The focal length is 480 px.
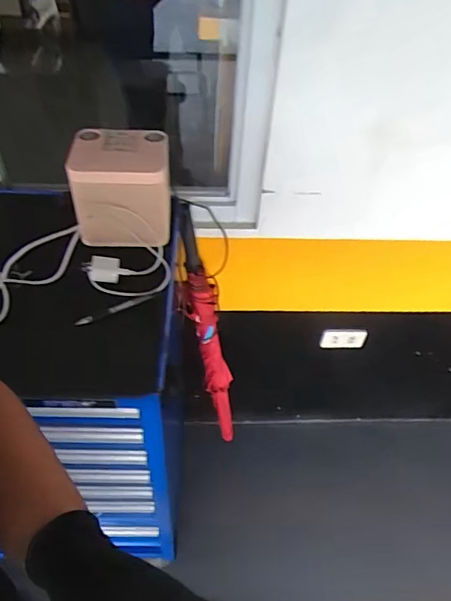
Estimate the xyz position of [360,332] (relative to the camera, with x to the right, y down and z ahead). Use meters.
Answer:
(0.375, 0.089, 1.326)

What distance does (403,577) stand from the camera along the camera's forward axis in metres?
1.777

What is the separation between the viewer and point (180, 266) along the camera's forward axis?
1131mm

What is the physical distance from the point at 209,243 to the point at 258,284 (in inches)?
7.05

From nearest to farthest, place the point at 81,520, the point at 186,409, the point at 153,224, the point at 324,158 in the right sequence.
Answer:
the point at 81,520 < the point at 153,224 < the point at 324,158 < the point at 186,409

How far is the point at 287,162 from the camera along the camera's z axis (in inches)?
37.97

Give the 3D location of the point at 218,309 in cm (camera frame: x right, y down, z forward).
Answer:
(-1.7, 2.3, 125.0)

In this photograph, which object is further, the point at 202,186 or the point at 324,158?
the point at 202,186

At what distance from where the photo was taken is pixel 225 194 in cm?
105.6

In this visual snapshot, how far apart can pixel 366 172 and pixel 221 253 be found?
36.4cm

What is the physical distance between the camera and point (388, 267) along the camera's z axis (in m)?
1.148

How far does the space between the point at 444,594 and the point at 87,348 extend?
173.6cm

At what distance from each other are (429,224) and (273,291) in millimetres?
397

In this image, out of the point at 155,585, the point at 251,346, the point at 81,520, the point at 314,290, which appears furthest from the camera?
the point at 251,346

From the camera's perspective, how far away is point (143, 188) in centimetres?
77.0

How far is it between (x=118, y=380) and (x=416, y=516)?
1510 mm

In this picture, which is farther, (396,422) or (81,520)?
(396,422)

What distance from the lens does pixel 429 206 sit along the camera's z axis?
1033 mm

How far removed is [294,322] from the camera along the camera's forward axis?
4.243 feet

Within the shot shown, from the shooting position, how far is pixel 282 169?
97.5cm

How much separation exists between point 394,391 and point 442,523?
0.665 metres

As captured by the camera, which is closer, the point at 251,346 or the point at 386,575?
the point at 251,346

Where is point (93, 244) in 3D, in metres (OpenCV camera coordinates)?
(-0.240, -0.102, 0.864)
